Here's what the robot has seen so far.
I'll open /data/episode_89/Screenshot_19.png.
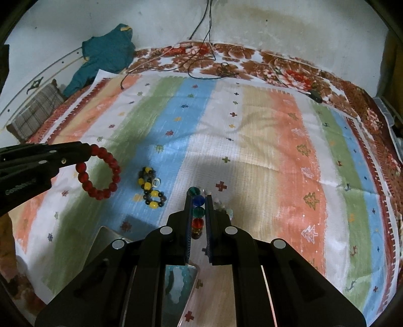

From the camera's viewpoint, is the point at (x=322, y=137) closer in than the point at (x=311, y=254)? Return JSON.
{"answer": false}
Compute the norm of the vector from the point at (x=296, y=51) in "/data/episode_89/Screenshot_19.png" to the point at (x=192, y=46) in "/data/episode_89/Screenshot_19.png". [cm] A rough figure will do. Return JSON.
{"answer_cm": 60}
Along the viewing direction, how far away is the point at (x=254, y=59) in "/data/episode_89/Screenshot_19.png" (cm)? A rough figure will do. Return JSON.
{"answer_cm": 62}
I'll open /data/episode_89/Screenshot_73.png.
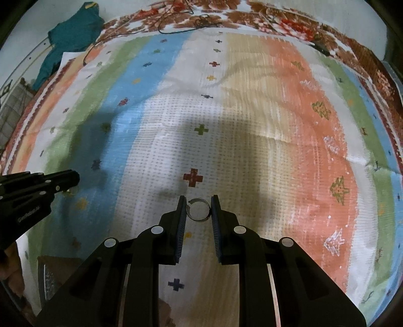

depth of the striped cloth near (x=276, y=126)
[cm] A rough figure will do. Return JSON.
{"answer_cm": 18}
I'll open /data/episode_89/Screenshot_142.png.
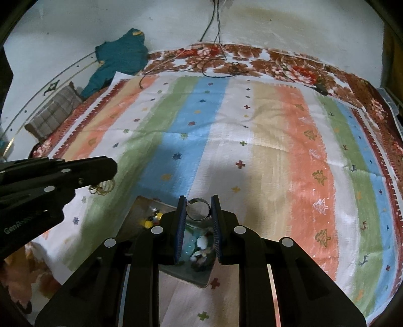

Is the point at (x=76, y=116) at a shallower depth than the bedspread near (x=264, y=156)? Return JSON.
{"answer": false}
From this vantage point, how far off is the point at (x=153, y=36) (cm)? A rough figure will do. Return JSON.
{"answer_cm": 76}
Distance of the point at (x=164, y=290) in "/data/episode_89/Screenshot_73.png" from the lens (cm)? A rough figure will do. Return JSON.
{"answer_cm": 12}
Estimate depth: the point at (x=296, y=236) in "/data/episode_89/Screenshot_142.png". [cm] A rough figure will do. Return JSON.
{"answer_cm": 21}
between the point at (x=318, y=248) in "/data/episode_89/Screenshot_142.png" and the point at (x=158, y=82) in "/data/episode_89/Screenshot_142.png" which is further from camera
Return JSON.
{"answer": "point at (x=158, y=82) in \"/data/episode_89/Screenshot_142.png\""}
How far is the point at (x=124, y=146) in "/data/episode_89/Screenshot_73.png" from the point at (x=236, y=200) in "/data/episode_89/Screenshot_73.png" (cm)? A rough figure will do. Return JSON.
{"answer_cm": 15}
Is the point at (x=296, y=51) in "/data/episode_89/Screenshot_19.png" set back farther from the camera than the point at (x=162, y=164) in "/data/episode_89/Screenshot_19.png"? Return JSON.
{"answer": true}
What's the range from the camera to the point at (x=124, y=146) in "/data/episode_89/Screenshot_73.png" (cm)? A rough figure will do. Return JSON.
{"answer_cm": 18}
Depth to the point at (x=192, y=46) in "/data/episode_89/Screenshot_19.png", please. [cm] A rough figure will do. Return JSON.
{"answer_cm": 71}
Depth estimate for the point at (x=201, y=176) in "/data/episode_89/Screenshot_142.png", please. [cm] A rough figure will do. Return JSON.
{"answer_cm": 31}
